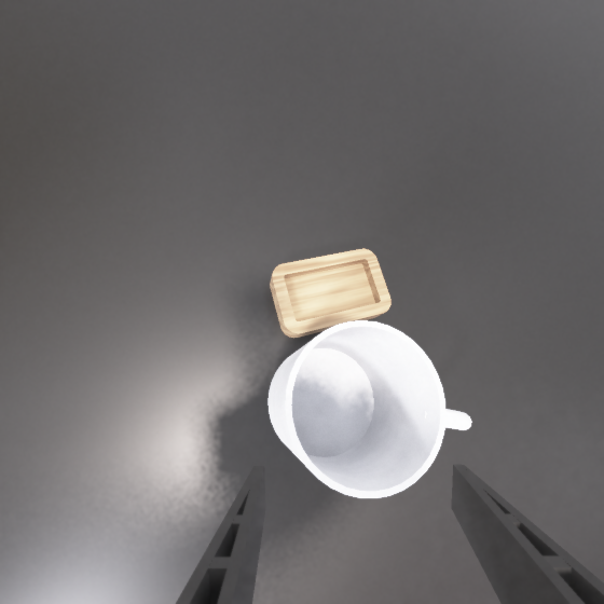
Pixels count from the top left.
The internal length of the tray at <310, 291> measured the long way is 7.1 cm.
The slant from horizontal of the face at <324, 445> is 0 deg.
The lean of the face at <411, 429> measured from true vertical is 0 deg.
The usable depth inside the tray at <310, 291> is 1.0 cm.
